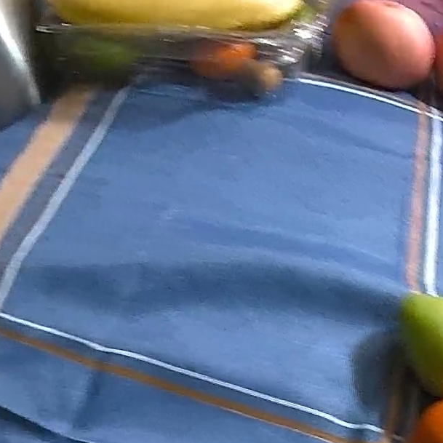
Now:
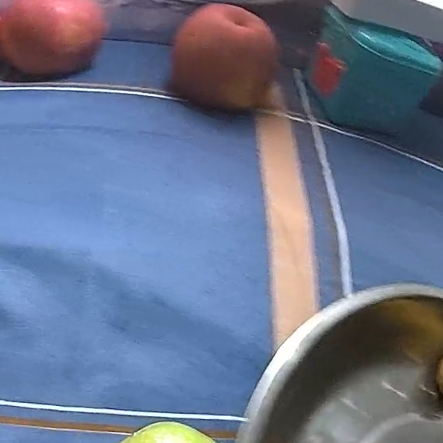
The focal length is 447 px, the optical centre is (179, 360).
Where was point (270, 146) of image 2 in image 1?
out of view
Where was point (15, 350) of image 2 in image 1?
out of view
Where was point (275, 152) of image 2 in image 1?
out of view
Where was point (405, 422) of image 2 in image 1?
out of view
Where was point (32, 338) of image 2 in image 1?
out of view
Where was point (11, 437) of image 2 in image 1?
out of view
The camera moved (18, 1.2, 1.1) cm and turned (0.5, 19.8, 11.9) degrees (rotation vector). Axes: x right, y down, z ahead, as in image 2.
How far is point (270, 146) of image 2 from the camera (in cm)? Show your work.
Same point in image 1: out of view, so can't triangulate
Estimated depth ≈ 26.3 cm
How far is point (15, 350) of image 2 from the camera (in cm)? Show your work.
Same point in image 1: out of view, so can't triangulate
Estimated depth ≈ 19.3 cm
